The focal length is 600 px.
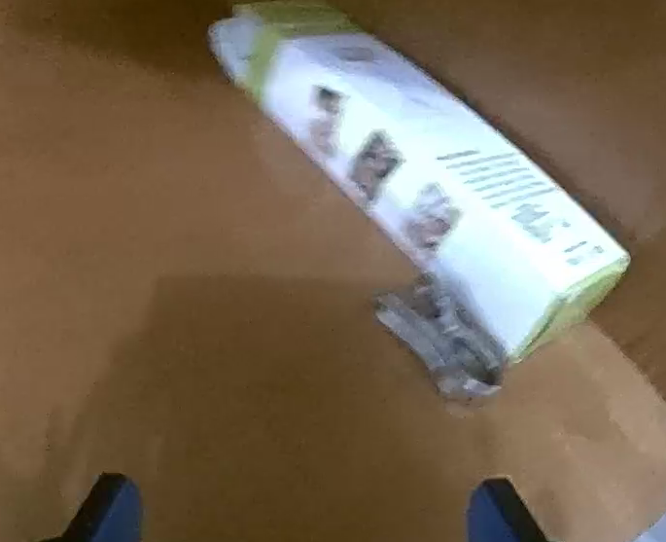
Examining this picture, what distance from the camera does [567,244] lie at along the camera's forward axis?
0.189 metres

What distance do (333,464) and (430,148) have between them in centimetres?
11.6

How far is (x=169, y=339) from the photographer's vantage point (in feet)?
0.572

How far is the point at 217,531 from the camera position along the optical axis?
5.39 inches

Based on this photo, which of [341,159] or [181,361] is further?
[341,159]

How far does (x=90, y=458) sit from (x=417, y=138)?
15.4cm

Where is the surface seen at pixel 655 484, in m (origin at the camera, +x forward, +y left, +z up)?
(0.182, -0.118, -0.073)

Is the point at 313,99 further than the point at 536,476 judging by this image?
Yes

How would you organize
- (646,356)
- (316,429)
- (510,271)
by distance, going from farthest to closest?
(646,356)
(510,271)
(316,429)

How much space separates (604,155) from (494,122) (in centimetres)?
5.3

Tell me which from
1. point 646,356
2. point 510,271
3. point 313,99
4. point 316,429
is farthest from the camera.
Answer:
point 313,99

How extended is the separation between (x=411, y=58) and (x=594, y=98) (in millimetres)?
95

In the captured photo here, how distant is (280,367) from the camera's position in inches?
7.00

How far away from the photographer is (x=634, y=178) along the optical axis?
0.655 ft

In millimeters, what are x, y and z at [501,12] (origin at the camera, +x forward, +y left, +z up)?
(222, -69, 107)

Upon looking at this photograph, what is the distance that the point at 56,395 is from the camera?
0.494 ft

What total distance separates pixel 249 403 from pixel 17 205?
0.115m

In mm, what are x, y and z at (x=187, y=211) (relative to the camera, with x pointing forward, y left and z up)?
(216, 54, 22)

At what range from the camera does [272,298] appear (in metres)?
0.197

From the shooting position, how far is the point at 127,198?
8.36 inches

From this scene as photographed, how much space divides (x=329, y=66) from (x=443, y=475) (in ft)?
0.546

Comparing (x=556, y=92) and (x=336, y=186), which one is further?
(x=336, y=186)

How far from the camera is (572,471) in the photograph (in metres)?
0.177
